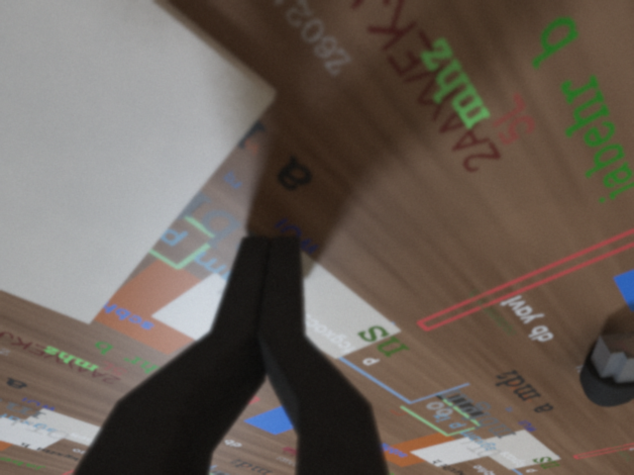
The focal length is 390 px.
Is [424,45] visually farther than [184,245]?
No

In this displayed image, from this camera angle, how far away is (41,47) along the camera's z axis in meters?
0.066

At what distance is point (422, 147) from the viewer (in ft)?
0.271

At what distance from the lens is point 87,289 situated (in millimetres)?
110

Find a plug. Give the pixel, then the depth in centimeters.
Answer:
(609, 370), 12.3 centimeters

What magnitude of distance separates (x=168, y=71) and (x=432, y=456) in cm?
22.0

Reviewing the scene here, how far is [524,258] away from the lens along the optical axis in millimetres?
105

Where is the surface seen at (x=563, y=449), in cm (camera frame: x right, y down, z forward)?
(12.5, 10.8, 19.8)

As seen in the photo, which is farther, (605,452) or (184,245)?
(605,452)

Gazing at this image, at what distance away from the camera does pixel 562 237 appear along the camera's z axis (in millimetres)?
99

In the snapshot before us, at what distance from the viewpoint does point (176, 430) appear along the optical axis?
2.44 inches

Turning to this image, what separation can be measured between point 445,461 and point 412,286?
0.153 m

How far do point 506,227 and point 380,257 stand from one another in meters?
0.032

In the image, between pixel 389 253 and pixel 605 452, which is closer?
pixel 389 253

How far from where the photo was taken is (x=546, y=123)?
78 millimetres

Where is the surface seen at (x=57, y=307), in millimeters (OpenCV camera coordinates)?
(-77, 21, 116)

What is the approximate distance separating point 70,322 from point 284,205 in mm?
88

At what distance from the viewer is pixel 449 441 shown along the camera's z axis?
193 mm
